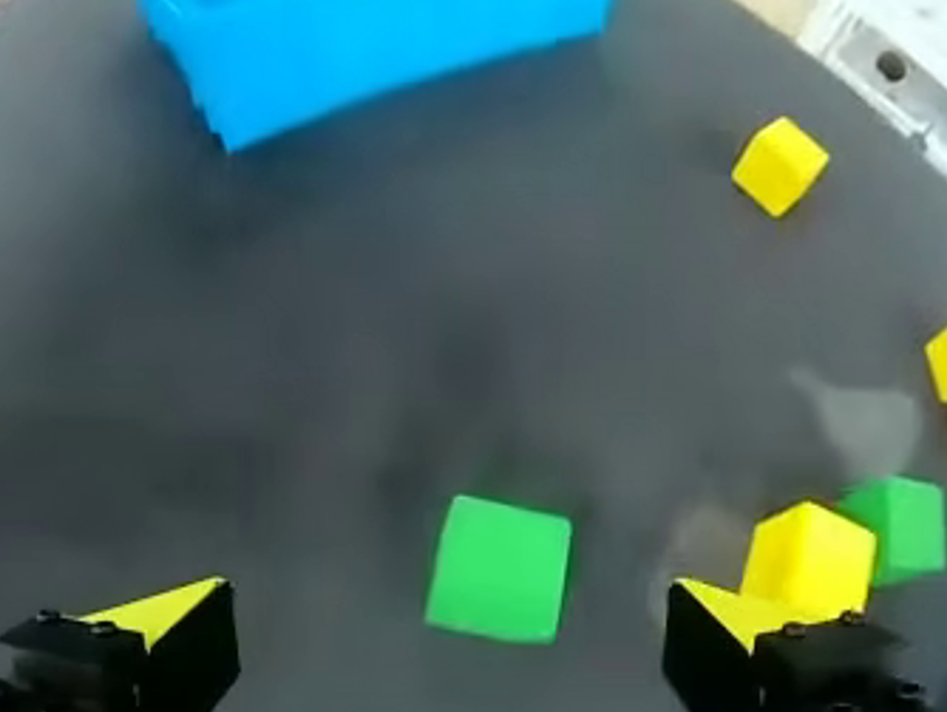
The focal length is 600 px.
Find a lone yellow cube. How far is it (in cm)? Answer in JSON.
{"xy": [781, 163], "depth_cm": 21.8}
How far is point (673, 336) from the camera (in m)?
0.196
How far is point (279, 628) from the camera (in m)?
0.143
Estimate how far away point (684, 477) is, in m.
0.173
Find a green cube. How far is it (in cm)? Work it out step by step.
Pixel: (503, 565)
Endpoints: (434, 559), (565, 584)
Span in the image = √((565 - 434)² + (584 - 559)²) = 133 px
Real span ≈ 3.0 cm
Distance from the camera = focal length · real span / span in the image = 600 · 3.0 / 133 = 13.5 cm
